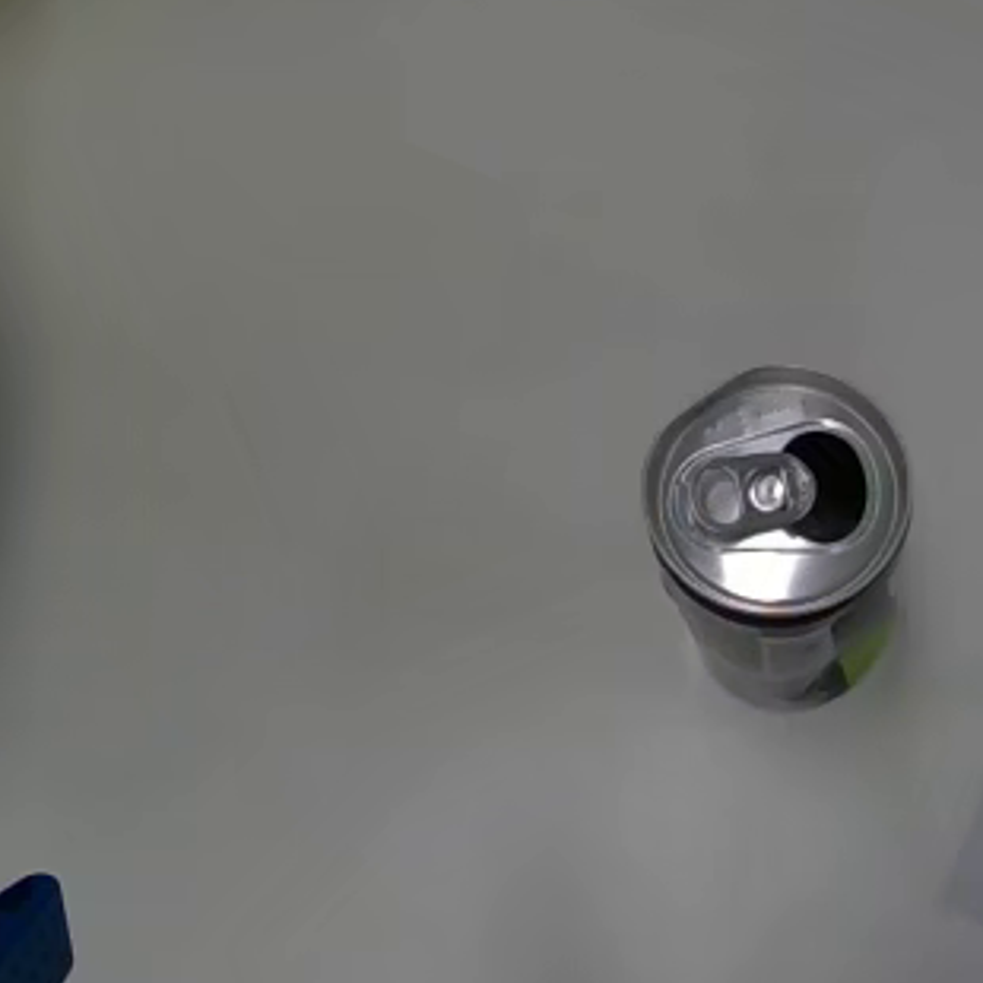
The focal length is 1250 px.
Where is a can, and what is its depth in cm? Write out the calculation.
Pixel: (775, 540)
Opposite edges: (651, 539), (905, 539)
Size in pixels = 905 − 651 = 254 px
Actual size ≈ 4.9 cm
Distance from the camera = focal length × actual size ÷ size in pixels = 1250 × 4.9 ÷ 254 = 24.1 cm
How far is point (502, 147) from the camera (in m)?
0.405
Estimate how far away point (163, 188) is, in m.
0.430
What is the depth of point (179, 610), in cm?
38.0
